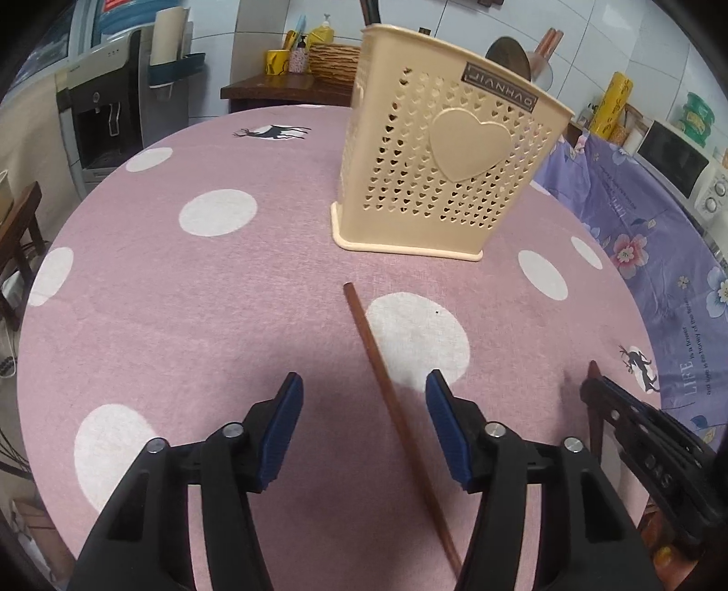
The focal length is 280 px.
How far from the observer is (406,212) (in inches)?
7.23

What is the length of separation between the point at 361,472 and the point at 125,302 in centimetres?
17.8

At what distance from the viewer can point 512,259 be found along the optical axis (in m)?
0.250

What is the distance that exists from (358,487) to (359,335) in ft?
0.278

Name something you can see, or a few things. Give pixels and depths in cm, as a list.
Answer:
- cream perforated holder (436, 181): 16.2 cm
- pink dotted table (191, 309): 14.6 cm
- thin brown chopstick (391, 400): 13.9 cm

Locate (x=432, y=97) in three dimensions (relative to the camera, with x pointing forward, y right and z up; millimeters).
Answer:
(113, 35, 109)

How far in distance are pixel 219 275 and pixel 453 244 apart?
6.94 inches

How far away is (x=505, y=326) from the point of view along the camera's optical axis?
19.2 cm

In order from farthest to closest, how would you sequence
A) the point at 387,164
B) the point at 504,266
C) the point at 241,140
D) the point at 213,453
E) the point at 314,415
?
the point at 241,140 → the point at 504,266 → the point at 387,164 → the point at 314,415 → the point at 213,453

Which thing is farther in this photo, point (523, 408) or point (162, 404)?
point (523, 408)

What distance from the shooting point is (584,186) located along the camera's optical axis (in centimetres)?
66.5

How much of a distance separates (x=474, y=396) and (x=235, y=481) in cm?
13.9

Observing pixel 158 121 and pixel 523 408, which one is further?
pixel 158 121

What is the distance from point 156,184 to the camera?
0.694ft

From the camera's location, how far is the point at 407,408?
5.53 inches

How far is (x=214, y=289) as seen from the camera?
15.8 cm

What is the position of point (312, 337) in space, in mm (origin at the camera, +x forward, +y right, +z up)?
(155, -30, -18)

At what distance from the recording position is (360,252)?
0.669ft
